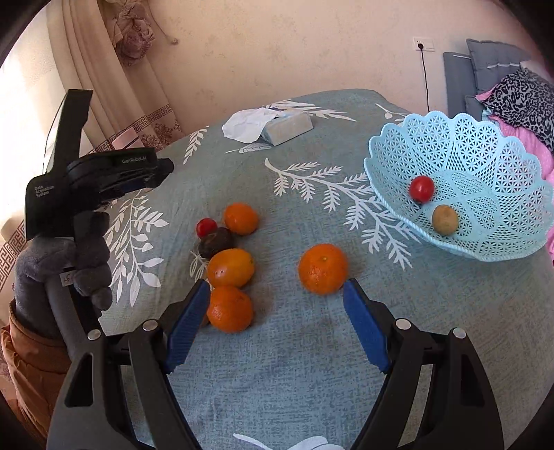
which farther pixel (275, 346) or pixel (233, 276): Pixel (233, 276).
which farther pixel (305, 91) or pixel (242, 143): Pixel (305, 91).
which farther pixel (302, 86) or pixel (386, 142): Pixel (302, 86).
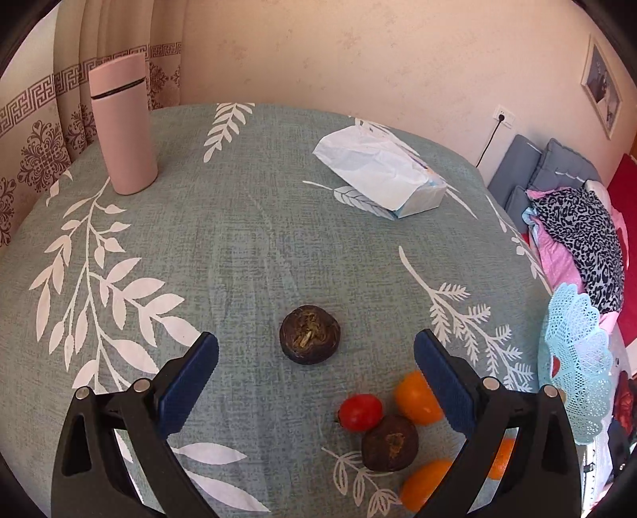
which farther pixel (413, 98) or pixel (497, 138): Pixel (497, 138).
which farther pixel (417, 113) or pixel (315, 203): Pixel (417, 113).
which farther pixel (382, 253) or pixel (233, 100): Pixel (233, 100).
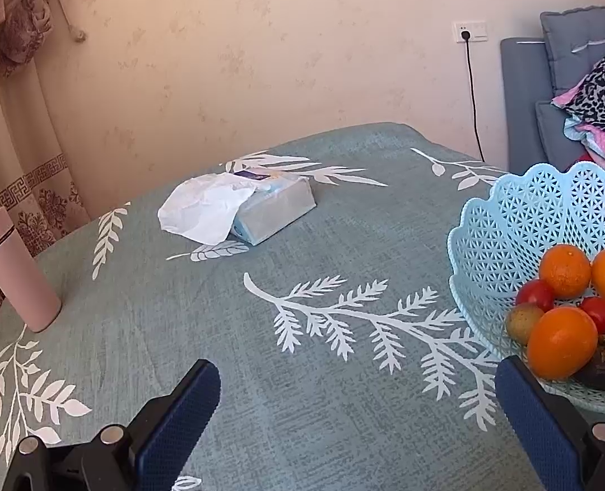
which farther pixel (384, 316) or pixel (98, 71): Pixel (98, 71).
which farther pixel (98, 241) or pixel (517, 382): Pixel (98, 241).
which farther pixel (246, 255) or pixel (559, 150): Pixel (559, 150).
